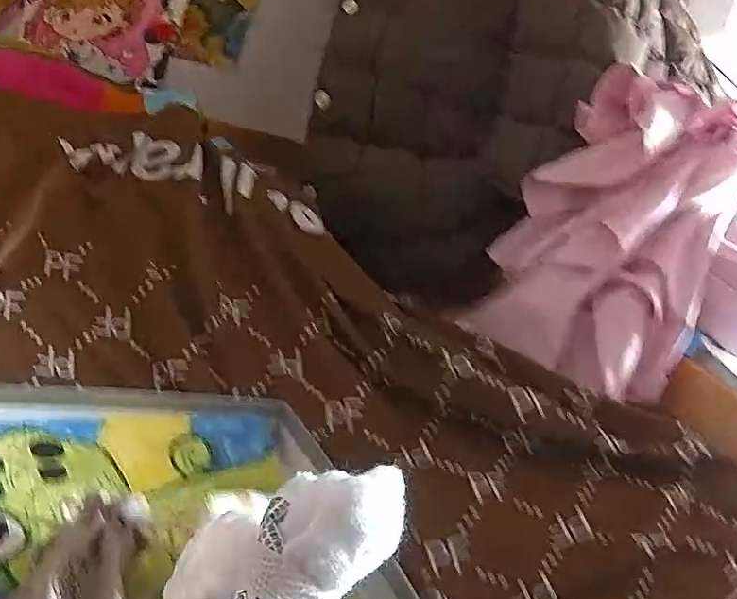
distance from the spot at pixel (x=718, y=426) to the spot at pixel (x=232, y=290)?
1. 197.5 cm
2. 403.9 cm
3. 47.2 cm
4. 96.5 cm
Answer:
3. 47.2 cm
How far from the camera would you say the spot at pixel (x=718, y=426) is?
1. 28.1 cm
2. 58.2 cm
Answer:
2. 58.2 cm
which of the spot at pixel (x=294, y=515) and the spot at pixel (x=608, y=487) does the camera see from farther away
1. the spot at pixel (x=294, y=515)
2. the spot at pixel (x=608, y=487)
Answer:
2. the spot at pixel (x=608, y=487)
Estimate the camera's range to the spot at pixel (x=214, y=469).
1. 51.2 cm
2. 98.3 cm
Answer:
1. 51.2 cm
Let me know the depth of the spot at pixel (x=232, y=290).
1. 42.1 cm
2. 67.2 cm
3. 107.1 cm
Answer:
2. 67.2 cm
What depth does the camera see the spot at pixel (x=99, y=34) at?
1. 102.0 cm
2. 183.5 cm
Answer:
1. 102.0 cm
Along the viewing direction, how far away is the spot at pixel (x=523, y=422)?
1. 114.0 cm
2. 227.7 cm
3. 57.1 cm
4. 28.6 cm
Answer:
3. 57.1 cm
